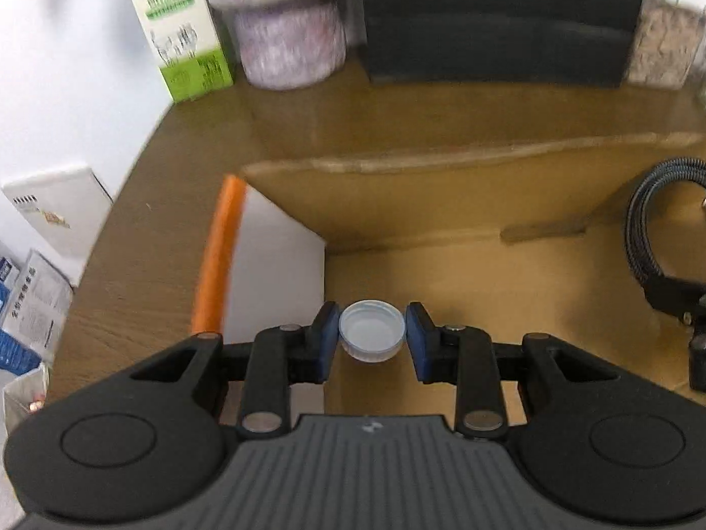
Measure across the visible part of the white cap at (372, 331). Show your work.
Actual size ≈ 2.6 cm
Endpoints: (372, 299), (372, 363)
Size in pixels = 363 − 299 = 64 px
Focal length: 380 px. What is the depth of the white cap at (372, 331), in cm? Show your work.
Distance = focal length × actual size ÷ size in pixels = 380 × 2.6 ÷ 64 = 15.4 cm
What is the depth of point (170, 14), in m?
0.287
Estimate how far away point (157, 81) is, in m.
0.453
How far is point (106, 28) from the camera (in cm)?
37.5
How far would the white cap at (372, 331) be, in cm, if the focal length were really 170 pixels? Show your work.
Distance = focal length × actual size ÷ size in pixels = 170 × 2.6 ÷ 64 = 6.9 cm
